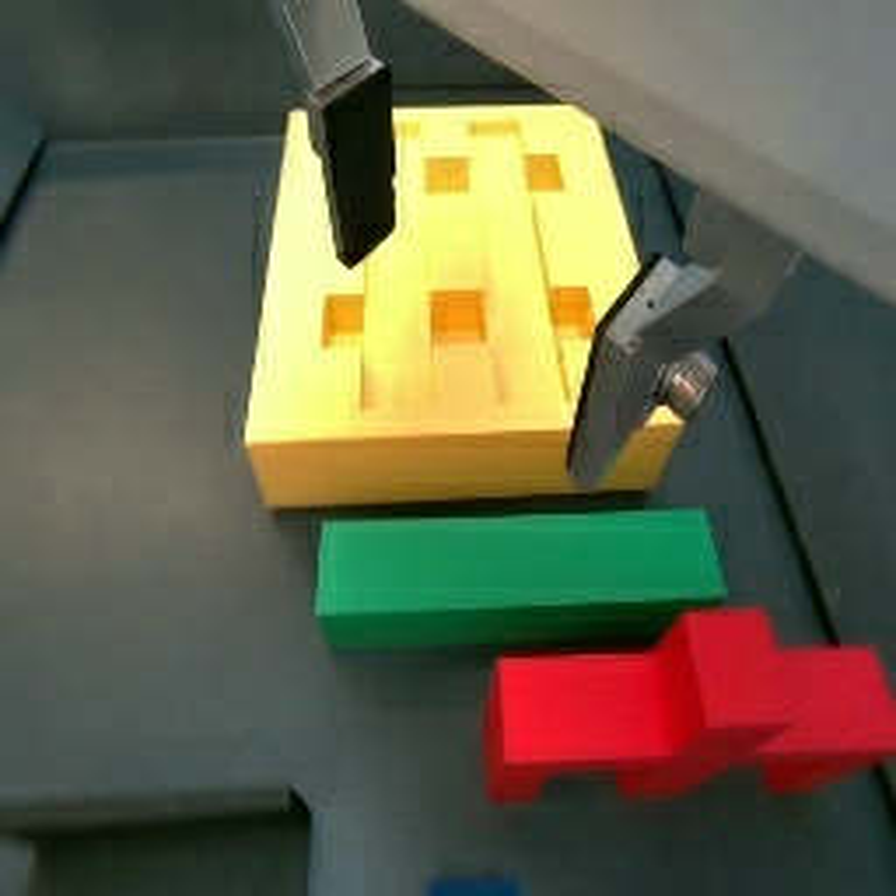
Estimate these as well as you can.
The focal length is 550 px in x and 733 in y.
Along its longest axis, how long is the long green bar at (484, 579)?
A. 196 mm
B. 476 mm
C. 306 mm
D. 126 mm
A
